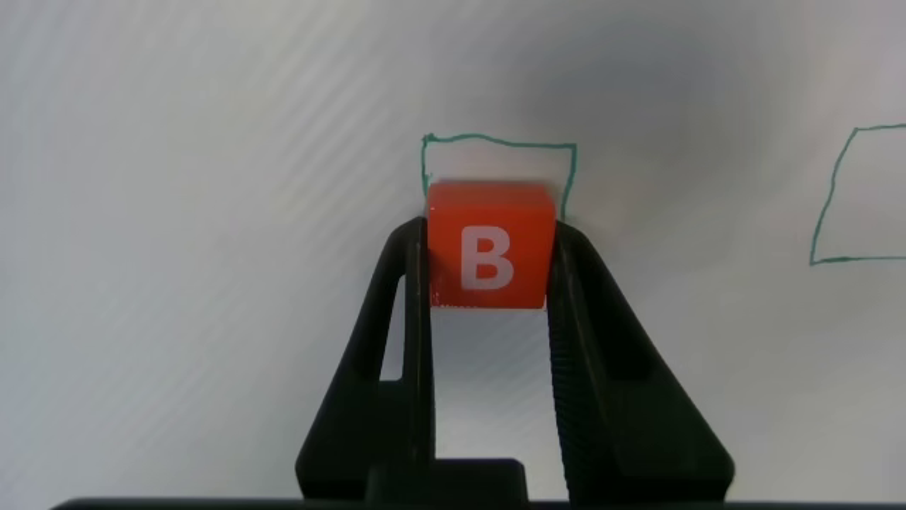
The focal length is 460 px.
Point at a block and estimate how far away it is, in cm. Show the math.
Pixel: (491, 218)
Edge pixels: (428, 245), (552, 245)
Size in pixels = 552 - 428 = 124 px
Real size: about 3.0 cm
Depth = focal length * real size / size in pixels = 460 * 3.0 / 124 = 11.1 cm
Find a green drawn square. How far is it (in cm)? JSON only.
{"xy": [857, 259], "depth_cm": 13.2}
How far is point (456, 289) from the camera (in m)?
0.114
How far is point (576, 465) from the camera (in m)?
0.081
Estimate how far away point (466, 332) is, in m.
0.144
